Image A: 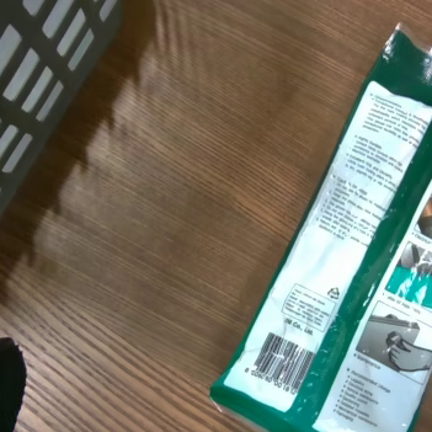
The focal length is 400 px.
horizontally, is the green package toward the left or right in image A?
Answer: right
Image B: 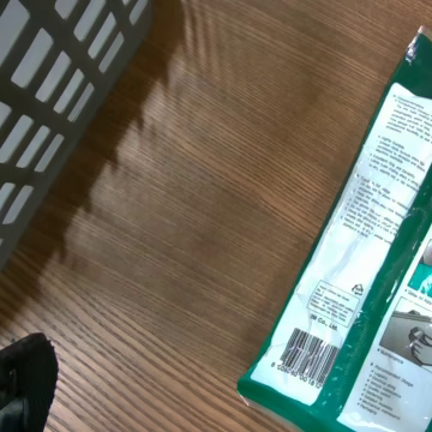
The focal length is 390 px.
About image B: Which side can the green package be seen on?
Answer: right
